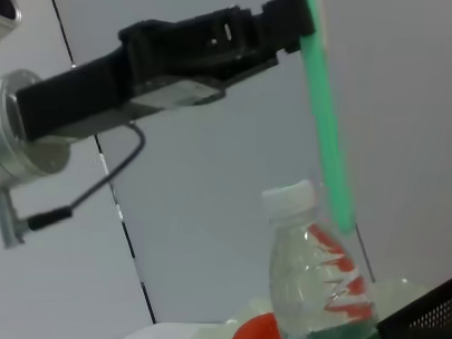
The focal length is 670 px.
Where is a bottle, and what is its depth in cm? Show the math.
Position in the image: (324, 312)
Edge pixels: (279, 327), (370, 302)
Span in pixels = sqrt((370 - 279)^2 + (327 - 302)^2) = 94 px
Physical span: about 5.5 cm
Depth = focal length * physical span / span in pixels = 670 * 5.5 / 94 = 39.2 cm
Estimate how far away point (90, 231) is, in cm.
95.5
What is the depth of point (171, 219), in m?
0.893
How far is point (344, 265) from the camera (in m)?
0.393
